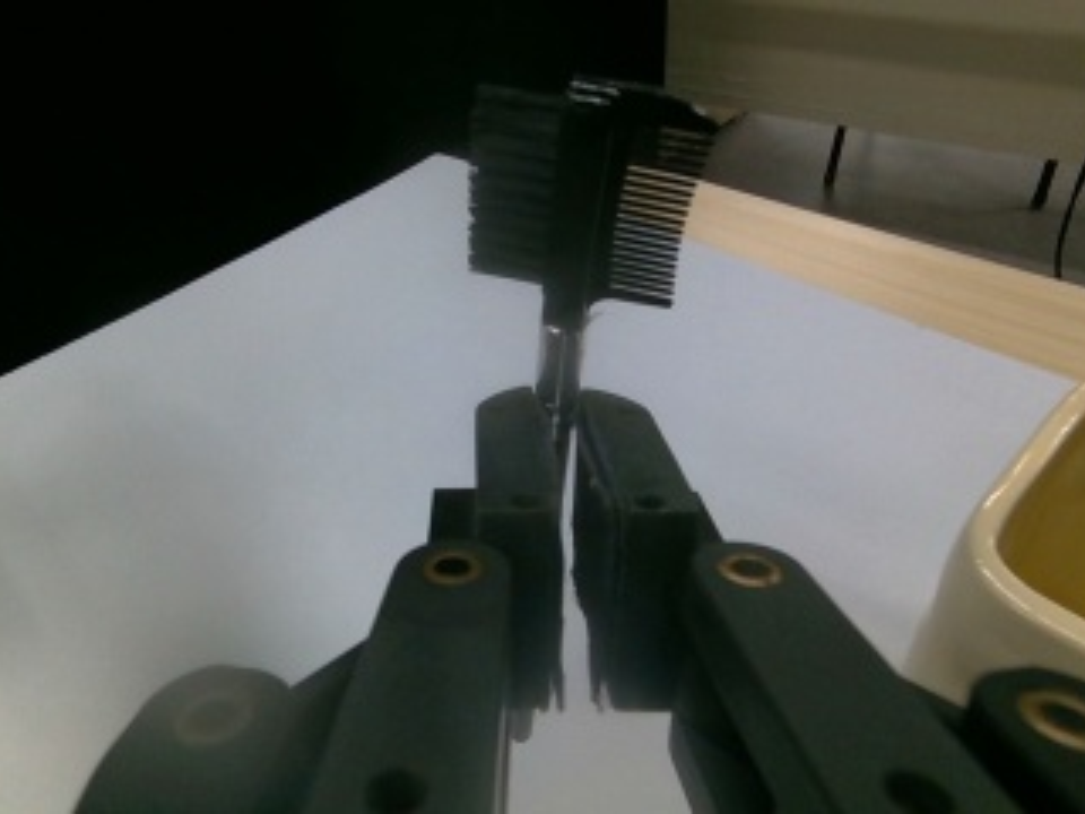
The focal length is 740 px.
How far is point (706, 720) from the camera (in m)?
0.069
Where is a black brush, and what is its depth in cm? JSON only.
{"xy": [588, 157], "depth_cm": 8.4}
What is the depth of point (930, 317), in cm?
38.1
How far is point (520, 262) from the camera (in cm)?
9.2
